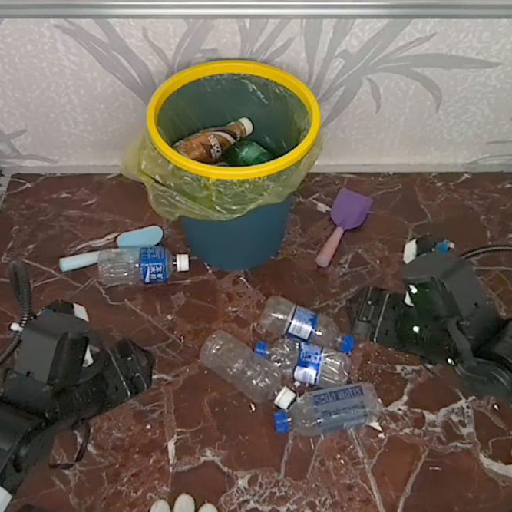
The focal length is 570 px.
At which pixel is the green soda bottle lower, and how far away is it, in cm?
(239, 153), 103.1 cm
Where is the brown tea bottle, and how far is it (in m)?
(203, 146), 0.978 m
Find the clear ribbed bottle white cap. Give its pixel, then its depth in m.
(258, 375), 0.877 m
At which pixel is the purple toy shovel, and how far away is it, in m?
(351, 209), 1.167 m
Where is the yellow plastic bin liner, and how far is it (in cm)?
(186, 197), 88.1 cm
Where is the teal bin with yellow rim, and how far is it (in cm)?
(256, 242), 111.3 cm
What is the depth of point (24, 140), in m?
1.23
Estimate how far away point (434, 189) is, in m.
1.21
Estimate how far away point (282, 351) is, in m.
0.95
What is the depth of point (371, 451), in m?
0.86
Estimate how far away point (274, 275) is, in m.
1.07
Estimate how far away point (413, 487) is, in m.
0.83
